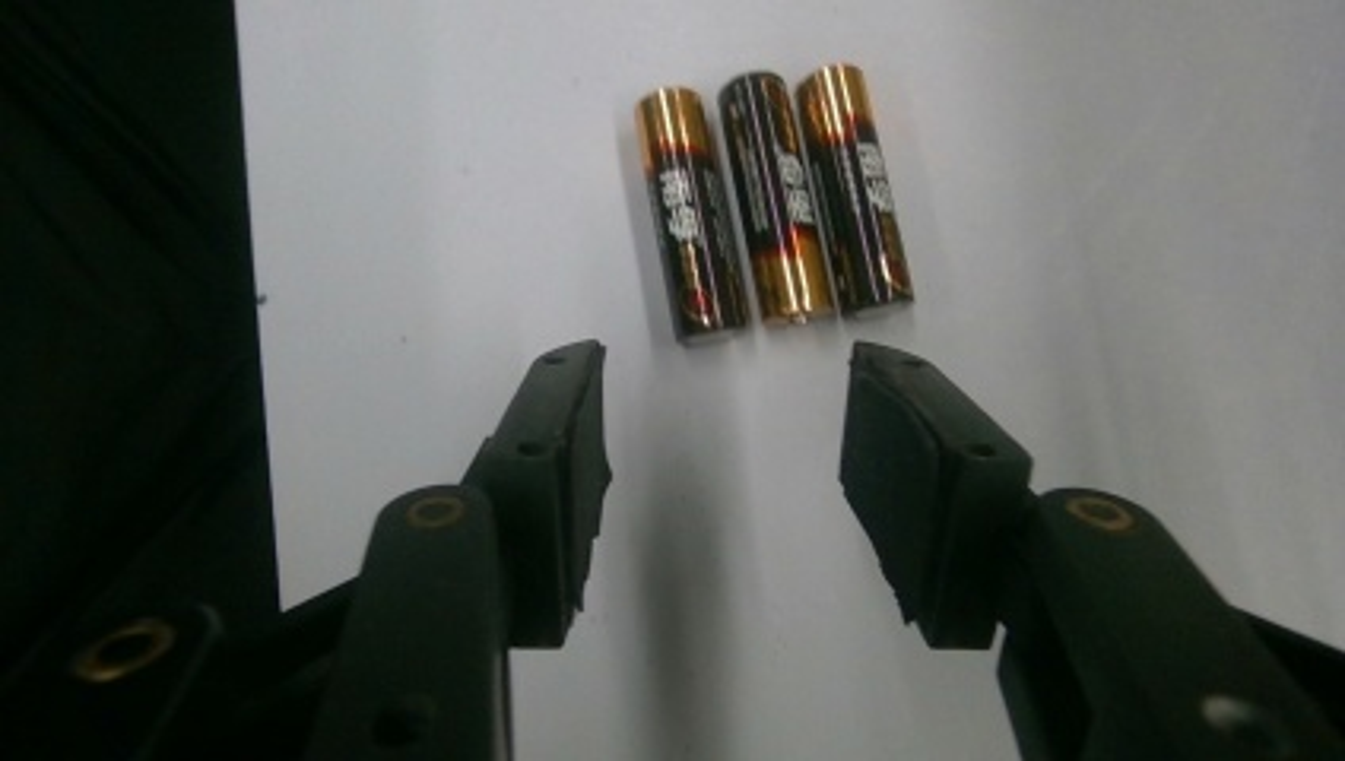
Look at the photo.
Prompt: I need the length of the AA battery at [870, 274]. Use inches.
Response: Maybe 2.0 inches.

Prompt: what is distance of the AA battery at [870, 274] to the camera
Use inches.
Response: The camera is 5.2 inches from the AA battery at [870, 274].

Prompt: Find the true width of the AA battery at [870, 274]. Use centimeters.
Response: roughly 1.3 centimeters

